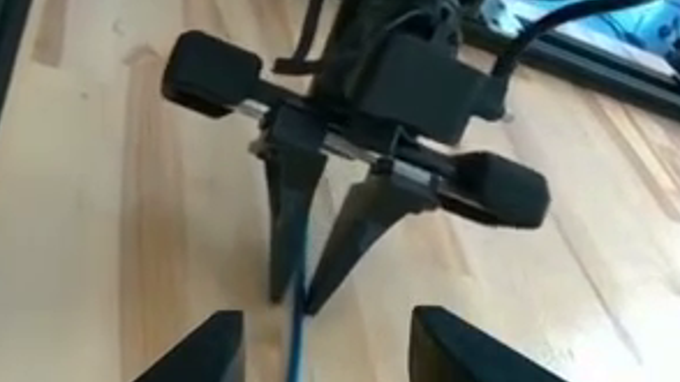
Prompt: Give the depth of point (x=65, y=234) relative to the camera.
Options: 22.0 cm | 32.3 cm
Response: 32.3 cm

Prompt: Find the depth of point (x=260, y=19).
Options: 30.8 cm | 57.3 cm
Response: 57.3 cm

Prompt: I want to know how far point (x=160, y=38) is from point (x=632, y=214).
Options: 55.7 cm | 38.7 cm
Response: 38.7 cm

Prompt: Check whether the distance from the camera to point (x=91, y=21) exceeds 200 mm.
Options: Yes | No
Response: Yes

